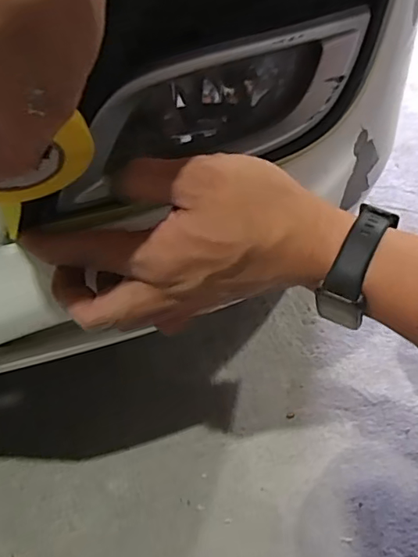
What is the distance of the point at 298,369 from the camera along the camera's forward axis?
65.7 cm

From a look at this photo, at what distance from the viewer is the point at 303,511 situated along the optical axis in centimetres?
49.8

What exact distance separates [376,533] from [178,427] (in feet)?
0.787

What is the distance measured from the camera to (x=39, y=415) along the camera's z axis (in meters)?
0.583

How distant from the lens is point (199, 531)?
481 millimetres

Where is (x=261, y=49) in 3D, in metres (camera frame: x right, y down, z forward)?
(0.033, -0.131, 0.307)

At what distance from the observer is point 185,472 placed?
537 mm

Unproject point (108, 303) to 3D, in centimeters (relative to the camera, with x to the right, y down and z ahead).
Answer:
(-5.1, 1.5, 28.1)

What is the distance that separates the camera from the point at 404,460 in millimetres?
544

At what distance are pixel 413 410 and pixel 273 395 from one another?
174 mm

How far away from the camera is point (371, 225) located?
0.818 feet

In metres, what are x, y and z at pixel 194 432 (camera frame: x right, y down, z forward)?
(-0.012, 0.176, 0.579)

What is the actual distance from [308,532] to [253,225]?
367mm

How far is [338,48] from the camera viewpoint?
345mm

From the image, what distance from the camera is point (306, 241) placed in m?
0.250
